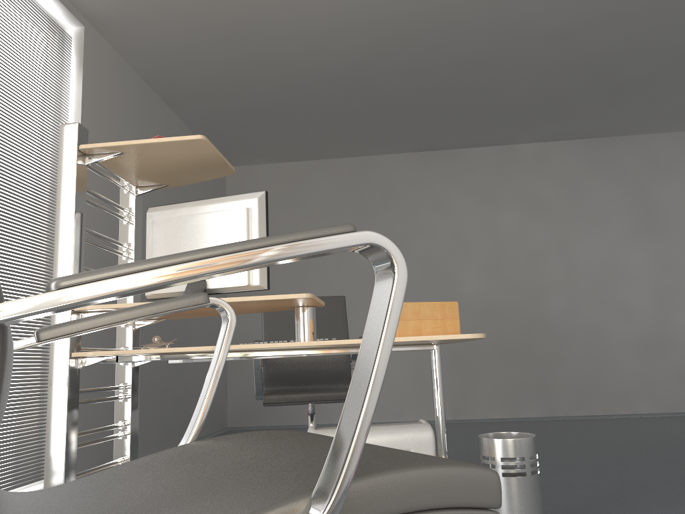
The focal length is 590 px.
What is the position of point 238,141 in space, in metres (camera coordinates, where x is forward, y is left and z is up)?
(6.21, 1.09, 1.21)

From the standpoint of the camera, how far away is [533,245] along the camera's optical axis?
6.44 meters

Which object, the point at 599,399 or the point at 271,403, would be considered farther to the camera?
the point at 599,399

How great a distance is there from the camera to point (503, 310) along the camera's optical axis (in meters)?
6.35

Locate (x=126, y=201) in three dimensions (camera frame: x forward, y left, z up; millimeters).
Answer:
(2604, 947, 242)

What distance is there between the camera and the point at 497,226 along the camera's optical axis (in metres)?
6.51

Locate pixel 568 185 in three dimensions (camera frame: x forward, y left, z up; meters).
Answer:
(6.50, -2.48, 0.78)

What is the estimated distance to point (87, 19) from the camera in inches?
156

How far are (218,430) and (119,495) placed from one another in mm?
5730

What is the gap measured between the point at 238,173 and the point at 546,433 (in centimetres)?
430

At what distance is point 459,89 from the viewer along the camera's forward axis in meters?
5.23

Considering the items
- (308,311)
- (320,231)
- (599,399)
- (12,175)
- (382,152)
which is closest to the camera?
(320,231)

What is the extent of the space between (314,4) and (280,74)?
0.99m

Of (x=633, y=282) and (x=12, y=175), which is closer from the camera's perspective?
(x=12, y=175)

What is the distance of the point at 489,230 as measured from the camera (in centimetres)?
652

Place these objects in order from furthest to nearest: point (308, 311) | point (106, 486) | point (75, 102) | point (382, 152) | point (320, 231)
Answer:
point (382, 152) > point (75, 102) > point (308, 311) > point (106, 486) > point (320, 231)

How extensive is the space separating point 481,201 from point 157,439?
410 cm

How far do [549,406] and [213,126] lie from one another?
4.43 metres

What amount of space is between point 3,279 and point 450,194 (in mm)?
4697

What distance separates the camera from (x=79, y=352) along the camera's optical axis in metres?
2.01

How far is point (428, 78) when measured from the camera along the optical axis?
5.01 meters

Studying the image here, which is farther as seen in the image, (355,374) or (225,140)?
(225,140)

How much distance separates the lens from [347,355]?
3277 millimetres
